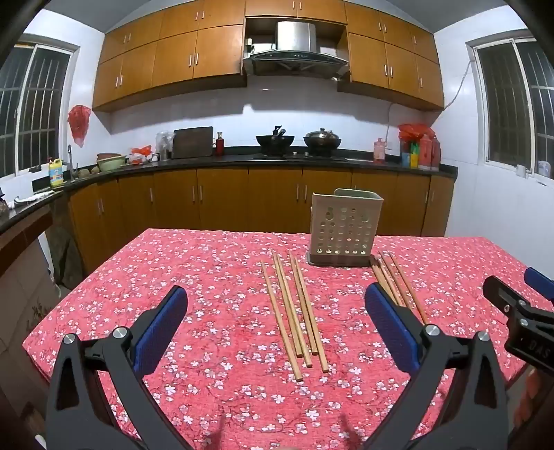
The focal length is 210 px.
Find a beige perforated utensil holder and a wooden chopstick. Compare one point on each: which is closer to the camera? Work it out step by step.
Beige perforated utensil holder: at (345, 219), depth: about 37.5 cm
Wooden chopstick: at (270, 289), depth: about 33.1 cm
Compare the depths: 33.1 < 37.5
Closer: wooden chopstick
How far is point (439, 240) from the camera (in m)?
0.530
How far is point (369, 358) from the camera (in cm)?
20.2
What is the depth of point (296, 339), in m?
0.235
